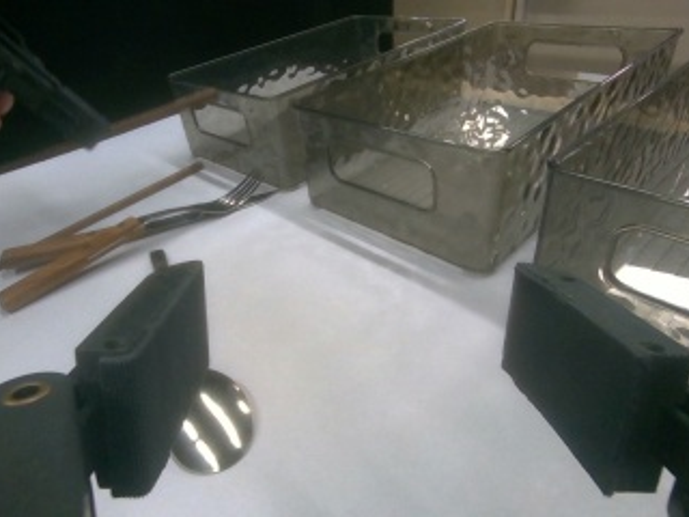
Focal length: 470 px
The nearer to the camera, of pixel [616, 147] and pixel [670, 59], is pixel [616, 147].
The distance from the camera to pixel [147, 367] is 6.5 centimetres.
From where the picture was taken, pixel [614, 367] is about 7.3 centimetres away.
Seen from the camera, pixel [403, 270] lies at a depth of 28.3 centimetres.
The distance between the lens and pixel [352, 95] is 35.0 centimetres.
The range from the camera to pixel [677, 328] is 20.0 centimetres.
